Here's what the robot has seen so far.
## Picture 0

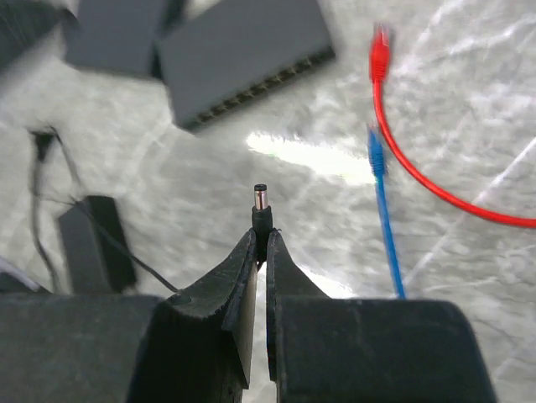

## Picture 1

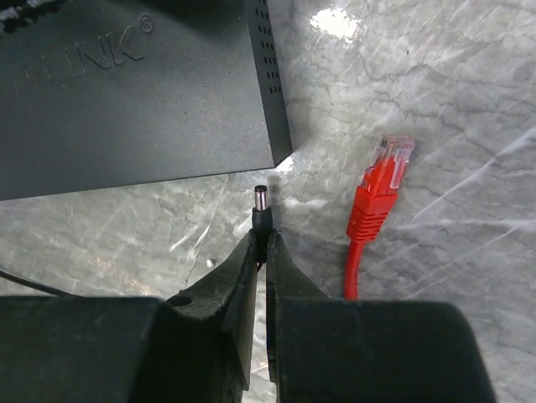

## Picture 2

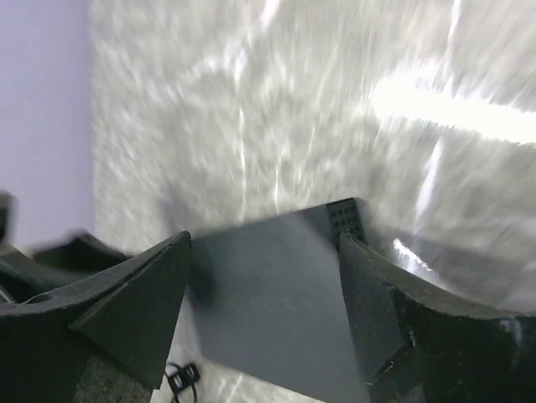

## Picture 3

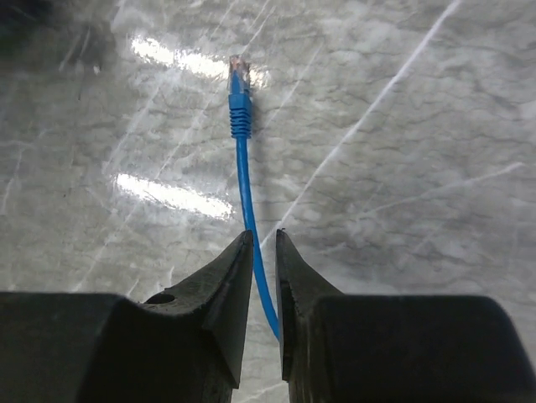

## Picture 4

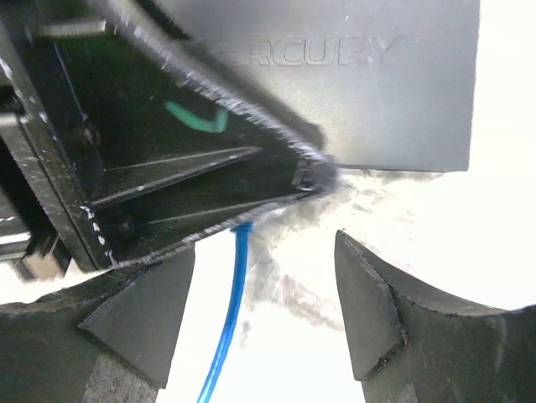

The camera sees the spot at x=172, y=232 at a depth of 0.11m.
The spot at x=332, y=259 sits 0.17m from the camera.
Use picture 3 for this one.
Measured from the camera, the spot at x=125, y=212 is 0.21m away.
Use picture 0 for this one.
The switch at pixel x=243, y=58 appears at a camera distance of 0.29m.
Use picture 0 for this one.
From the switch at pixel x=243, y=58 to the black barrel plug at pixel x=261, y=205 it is 0.19m.
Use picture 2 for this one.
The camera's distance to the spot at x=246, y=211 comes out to 0.23m.
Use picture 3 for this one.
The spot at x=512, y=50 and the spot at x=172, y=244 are 0.22m apart.
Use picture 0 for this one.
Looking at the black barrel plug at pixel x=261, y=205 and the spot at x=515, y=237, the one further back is the spot at x=515, y=237.
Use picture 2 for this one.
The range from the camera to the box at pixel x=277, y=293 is 0.19m.
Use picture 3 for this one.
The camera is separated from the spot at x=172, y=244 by 0.21m.
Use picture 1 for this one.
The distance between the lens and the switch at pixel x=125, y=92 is 0.12m.
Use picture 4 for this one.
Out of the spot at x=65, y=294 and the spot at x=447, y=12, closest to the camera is the spot at x=65, y=294.
